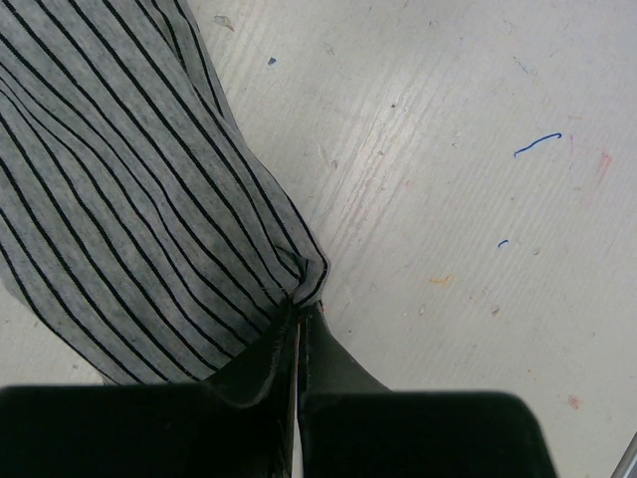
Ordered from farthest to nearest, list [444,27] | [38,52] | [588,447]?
[588,447]
[444,27]
[38,52]

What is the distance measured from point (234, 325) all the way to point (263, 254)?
1.15 inches

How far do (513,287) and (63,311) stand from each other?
179mm

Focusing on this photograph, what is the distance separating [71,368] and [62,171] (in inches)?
2.74

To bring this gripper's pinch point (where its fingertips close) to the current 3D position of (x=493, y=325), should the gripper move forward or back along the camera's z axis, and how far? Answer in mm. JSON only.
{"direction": "forward", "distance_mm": 27}

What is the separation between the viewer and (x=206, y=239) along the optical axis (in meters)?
0.137

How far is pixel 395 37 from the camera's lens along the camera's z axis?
0.473 feet

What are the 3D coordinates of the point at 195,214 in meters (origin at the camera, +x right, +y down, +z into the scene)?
(-0.045, -0.010, 0.135)

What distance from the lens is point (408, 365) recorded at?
16.9 centimetres

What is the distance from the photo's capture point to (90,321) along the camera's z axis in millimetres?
133

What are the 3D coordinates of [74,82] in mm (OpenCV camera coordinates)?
(-79, -50, 120)

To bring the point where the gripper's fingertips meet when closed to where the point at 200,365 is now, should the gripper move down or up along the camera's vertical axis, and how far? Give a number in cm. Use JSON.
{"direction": "down", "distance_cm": 2.2}

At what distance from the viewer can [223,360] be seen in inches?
5.83

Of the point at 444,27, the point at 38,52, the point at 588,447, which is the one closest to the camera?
the point at 38,52

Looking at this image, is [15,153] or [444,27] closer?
[15,153]

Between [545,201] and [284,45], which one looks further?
[545,201]

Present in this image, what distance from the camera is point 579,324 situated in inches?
7.29

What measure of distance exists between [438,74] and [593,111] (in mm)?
75

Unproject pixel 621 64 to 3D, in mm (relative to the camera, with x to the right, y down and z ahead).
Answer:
(128, -77, 166)

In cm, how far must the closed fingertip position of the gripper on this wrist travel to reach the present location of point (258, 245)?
2.9

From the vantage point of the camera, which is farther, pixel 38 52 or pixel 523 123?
pixel 523 123

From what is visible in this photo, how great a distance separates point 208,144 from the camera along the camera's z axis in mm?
132

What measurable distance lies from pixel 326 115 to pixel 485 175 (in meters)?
0.071

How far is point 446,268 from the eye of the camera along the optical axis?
16.5 centimetres

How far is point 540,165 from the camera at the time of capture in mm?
166

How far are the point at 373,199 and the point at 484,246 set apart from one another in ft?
0.180

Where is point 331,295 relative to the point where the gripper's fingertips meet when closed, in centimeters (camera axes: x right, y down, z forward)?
(1.1, -0.3, 0.8)
